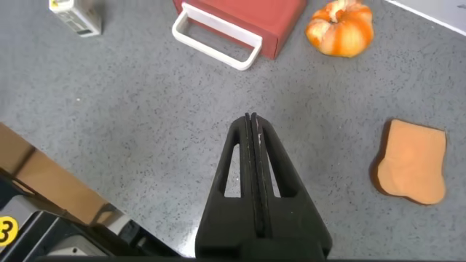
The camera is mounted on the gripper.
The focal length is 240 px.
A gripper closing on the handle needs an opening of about 2.3 in.
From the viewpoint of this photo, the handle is 15.0 in away.
